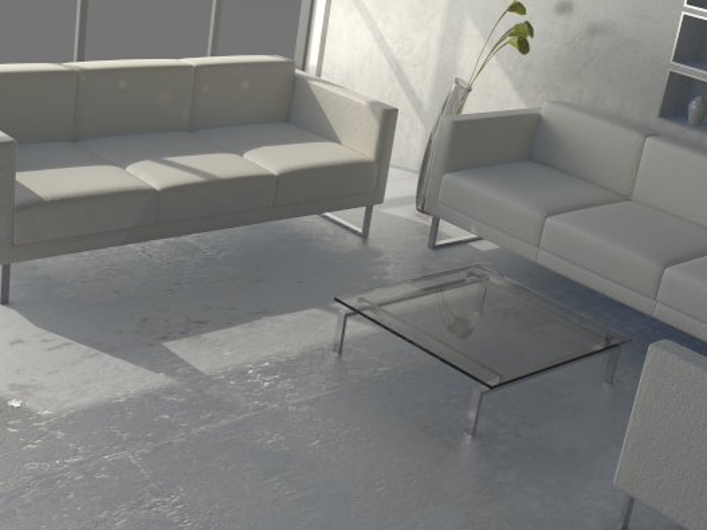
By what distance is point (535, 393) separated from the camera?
13.4 feet

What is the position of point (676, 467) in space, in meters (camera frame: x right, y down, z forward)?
(0.85, 0.53, 3.11)

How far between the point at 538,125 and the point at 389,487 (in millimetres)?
2570

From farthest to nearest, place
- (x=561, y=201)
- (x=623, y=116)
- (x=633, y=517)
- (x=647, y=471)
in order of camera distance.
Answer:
(x=623, y=116) → (x=561, y=201) → (x=633, y=517) → (x=647, y=471)

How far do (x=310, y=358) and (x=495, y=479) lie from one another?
0.86 meters

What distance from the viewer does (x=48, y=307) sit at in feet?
13.6

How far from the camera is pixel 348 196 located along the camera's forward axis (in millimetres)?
5116

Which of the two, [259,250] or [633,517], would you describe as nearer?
[633,517]

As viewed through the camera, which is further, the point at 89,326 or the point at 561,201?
the point at 561,201

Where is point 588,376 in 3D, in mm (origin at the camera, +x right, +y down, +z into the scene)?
(847, 401, 4286)

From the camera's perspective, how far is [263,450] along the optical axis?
348 cm

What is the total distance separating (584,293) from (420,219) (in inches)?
37.4

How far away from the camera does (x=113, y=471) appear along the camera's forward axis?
3265 millimetres

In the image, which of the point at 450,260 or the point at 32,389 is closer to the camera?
the point at 32,389

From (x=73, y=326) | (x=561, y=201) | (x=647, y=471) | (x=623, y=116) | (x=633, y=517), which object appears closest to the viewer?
(x=647, y=471)

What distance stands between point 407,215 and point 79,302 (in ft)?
6.33

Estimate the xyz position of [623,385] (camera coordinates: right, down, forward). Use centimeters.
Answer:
(97, 43, 426)

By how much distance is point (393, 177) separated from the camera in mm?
6218

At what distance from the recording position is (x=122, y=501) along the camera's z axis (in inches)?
124

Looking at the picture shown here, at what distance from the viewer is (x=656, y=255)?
177 inches

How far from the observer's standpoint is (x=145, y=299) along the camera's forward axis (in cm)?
434

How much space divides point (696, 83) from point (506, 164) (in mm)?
937

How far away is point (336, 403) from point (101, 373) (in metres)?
0.75
